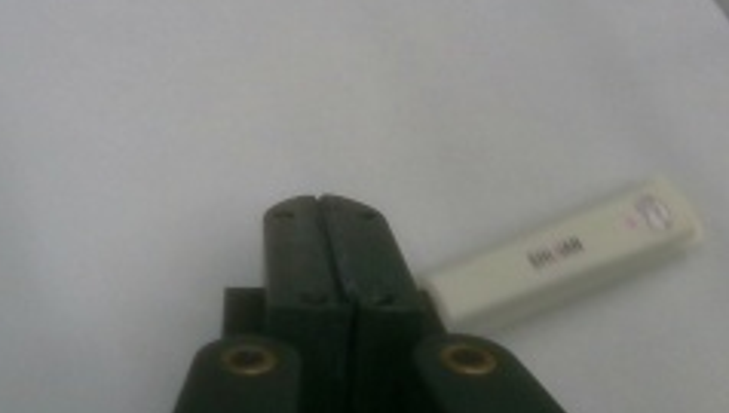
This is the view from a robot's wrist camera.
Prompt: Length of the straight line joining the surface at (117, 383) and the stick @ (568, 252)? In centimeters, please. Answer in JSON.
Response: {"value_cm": 8.5}

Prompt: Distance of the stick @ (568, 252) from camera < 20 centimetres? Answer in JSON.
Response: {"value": true}

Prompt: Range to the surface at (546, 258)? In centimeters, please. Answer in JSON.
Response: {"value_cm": 13.0}

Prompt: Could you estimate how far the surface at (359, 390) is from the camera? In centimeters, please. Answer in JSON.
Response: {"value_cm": 7.6}

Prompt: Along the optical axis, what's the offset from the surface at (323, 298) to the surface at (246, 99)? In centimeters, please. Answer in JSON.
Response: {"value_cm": 5.4}

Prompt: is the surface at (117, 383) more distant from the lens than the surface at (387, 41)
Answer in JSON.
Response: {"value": false}

